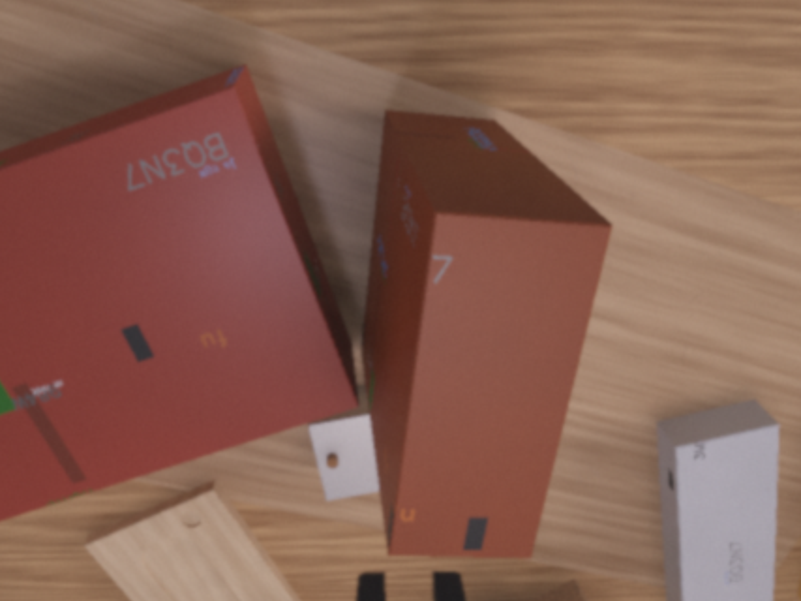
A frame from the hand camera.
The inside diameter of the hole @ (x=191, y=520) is 13 mm.
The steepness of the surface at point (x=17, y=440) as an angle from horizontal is 0°.
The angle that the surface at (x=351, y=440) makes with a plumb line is 90°.
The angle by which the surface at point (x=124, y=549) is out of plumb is 90°.
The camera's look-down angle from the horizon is 66°.
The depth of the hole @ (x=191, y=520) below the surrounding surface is 3 mm.
